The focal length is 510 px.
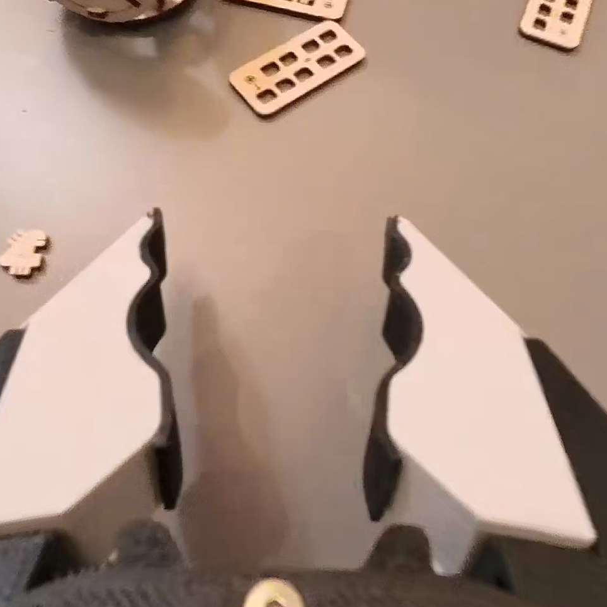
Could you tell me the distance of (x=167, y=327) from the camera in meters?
0.163

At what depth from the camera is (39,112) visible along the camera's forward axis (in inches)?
7.23

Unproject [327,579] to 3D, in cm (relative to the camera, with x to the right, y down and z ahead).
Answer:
(0.2, 2.8, 5.5)

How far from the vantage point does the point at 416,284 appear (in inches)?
4.11

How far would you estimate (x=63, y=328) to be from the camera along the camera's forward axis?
89 millimetres

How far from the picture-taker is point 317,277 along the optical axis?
0.566ft

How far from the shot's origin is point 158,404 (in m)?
0.077

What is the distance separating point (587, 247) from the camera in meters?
0.185

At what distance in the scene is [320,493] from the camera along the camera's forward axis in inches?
5.98

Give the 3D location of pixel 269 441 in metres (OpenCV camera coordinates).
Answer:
(-0.011, 0.040, 0.155)

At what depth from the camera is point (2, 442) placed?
0.070 metres

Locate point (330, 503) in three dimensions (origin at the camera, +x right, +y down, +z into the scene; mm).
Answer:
(7, 56, 152)
